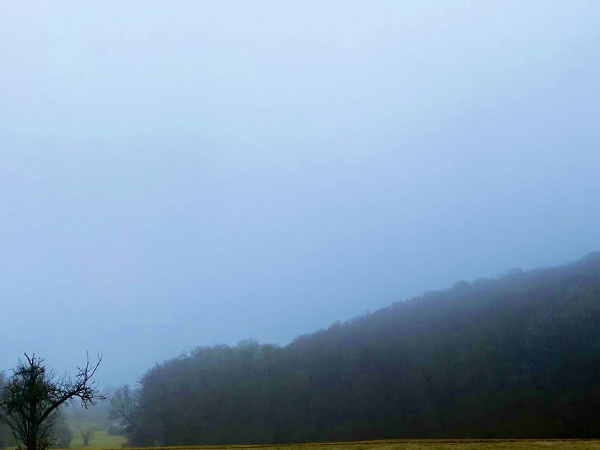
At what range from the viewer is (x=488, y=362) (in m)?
73.3

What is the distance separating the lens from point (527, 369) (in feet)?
223

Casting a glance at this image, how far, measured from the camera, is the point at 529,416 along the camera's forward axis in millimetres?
62820

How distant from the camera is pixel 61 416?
188 ft

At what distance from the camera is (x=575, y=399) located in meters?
59.7

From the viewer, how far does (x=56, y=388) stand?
41.4m

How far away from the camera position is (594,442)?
24.2 metres

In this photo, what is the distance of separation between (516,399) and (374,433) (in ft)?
68.4

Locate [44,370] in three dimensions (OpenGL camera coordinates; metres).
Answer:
(-17.66, -10.37, -42.03)

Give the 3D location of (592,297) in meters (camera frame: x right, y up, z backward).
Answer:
(39.58, -9.85, -68.81)

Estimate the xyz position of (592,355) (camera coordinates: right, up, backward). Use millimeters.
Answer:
(35590, -15959, -61893)

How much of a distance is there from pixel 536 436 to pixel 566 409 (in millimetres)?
4894

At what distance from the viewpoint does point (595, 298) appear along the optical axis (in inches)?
2688

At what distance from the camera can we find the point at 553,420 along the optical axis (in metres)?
59.9
